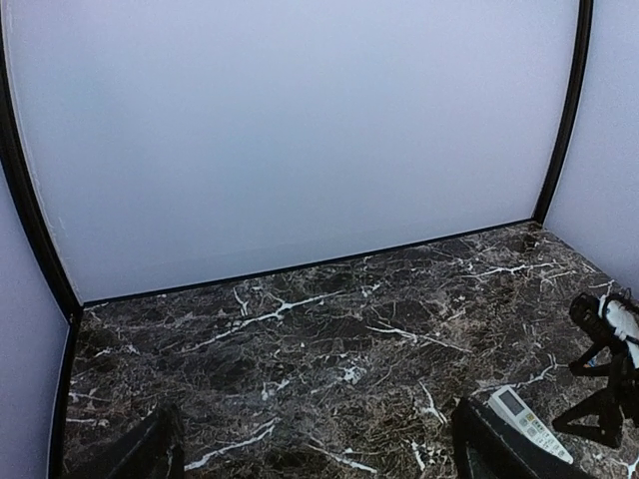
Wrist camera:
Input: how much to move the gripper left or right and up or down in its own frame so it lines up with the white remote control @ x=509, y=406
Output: right 26.4 centimeters; down 26.8 centimeters
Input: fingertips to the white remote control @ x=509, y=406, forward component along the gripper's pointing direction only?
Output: 18.8 centimeters
